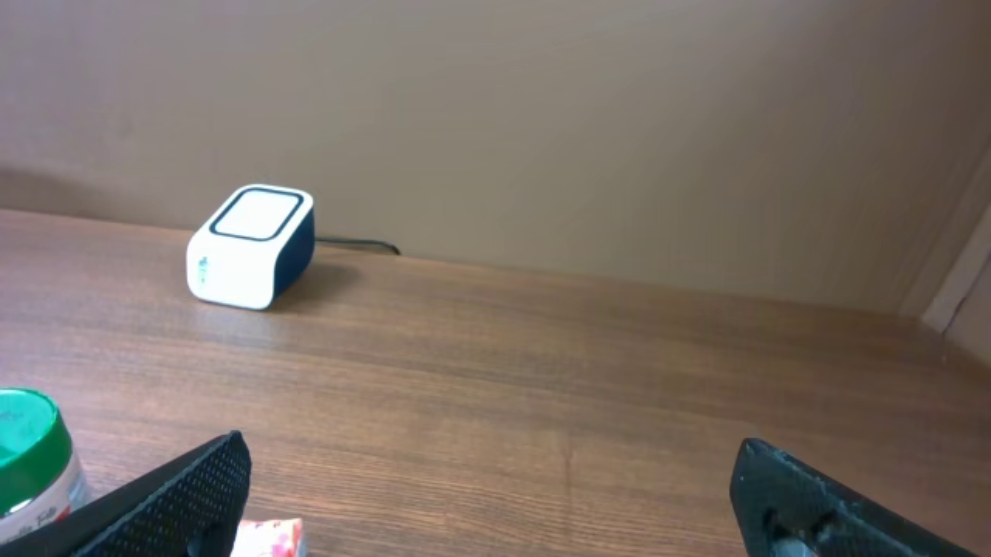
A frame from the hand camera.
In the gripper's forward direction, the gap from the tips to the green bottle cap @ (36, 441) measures 9 centimeters.
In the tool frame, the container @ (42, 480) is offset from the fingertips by 19 centimeters to the left, 10 centimeters down and 9 centimeters forward.
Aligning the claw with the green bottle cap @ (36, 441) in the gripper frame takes 19 centimeters to the left and 8 centimeters down.
